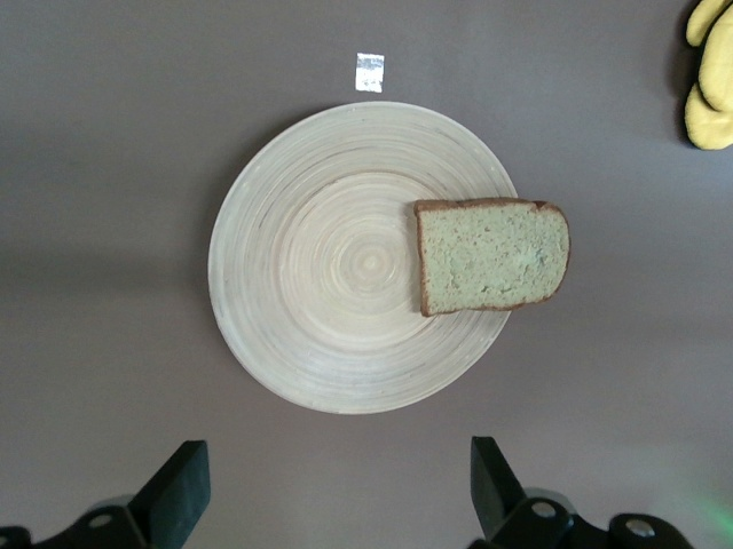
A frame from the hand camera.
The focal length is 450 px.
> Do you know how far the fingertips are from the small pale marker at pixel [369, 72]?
Approx. 12.8 inches
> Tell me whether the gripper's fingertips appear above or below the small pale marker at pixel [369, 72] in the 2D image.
Below
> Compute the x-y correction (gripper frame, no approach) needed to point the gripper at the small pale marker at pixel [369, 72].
0.4 inches right / 8.7 inches up
